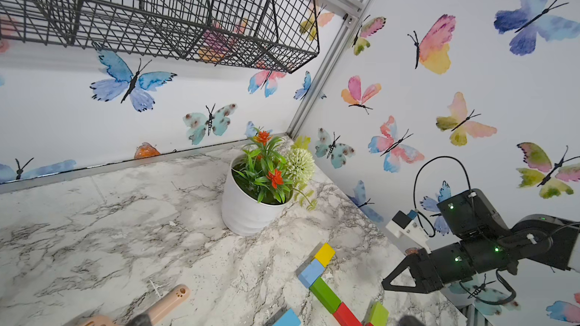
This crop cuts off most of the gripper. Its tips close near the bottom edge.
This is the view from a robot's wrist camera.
Find: distance between gripper tips and the lime-green block located at column 319, row 287. Answer: 42.3cm.
How far is the potted plant located at column 267, row 176 laterally from where the fingertips are? Answer: Left: 0.7cm.
How far does the arm still need to advance before the fingertips are even with the paler blue block located at column 287, row 323? Answer: 20.6cm.
